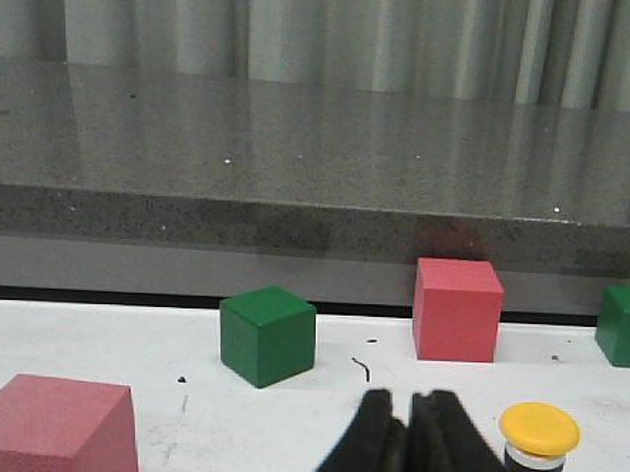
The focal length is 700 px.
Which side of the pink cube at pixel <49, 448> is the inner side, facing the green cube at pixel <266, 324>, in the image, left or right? Right
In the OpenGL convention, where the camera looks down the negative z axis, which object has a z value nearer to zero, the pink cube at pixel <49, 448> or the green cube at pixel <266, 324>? The pink cube
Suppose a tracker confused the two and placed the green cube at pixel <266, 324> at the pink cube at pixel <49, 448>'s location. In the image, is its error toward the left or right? Left
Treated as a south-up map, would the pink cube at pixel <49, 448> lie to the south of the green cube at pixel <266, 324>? No
